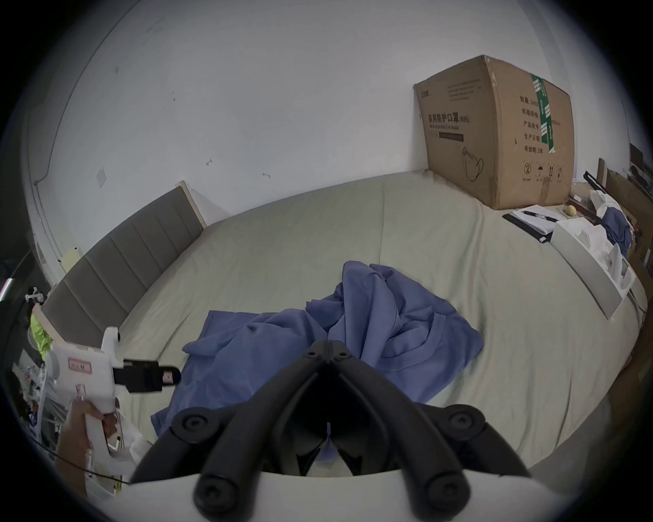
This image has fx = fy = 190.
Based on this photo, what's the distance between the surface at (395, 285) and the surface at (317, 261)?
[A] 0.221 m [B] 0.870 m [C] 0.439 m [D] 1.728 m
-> [A]
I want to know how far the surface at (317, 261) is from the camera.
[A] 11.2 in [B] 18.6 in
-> [B]
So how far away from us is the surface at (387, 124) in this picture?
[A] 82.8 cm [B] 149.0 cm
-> [A]
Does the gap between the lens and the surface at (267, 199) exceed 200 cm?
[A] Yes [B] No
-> [B]
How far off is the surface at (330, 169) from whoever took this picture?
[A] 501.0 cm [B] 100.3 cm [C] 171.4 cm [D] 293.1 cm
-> [B]
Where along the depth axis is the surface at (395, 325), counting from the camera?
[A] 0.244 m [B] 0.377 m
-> [A]
